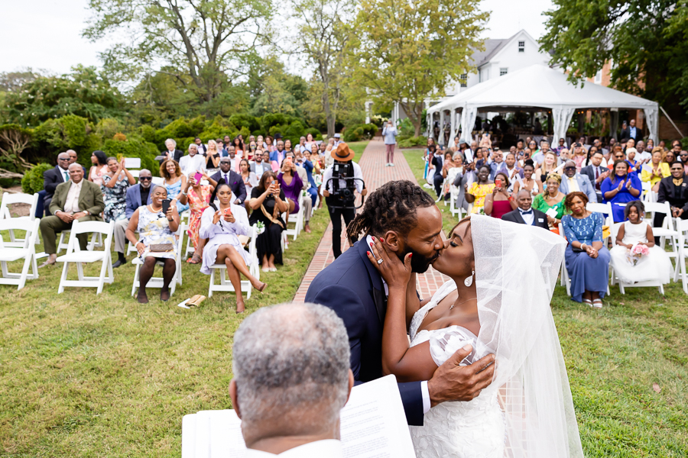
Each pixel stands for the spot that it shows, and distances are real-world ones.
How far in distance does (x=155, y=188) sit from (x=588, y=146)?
17010 millimetres

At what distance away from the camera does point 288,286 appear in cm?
732

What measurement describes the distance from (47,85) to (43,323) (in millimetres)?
19982

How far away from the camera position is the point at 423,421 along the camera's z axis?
211cm

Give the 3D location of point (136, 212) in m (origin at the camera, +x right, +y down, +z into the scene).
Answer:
(-3.18, -0.25, 7.22)

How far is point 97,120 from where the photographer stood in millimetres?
23438

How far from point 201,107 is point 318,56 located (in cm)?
906

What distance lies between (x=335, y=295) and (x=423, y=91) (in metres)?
31.6

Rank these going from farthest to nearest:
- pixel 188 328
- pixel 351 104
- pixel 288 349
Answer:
pixel 351 104 → pixel 188 328 → pixel 288 349

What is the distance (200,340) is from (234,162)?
9082mm

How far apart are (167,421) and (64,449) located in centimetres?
75

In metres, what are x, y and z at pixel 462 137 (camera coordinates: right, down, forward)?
(5.60, -4.37, 22.33)

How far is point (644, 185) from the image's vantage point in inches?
430

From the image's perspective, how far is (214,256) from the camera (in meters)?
6.79

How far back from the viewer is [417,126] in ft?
111

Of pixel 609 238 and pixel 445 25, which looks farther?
pixel 445 25

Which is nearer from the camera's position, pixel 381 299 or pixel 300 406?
pixel 300 406

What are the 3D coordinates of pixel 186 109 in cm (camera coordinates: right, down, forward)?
(-1091, -831, 3272)

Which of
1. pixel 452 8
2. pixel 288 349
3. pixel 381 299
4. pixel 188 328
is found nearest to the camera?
pixel 288 349

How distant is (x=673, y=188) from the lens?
9.28m

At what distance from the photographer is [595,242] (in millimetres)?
6988

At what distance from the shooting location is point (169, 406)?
4152mm

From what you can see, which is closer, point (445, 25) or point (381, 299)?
point (381, 299)
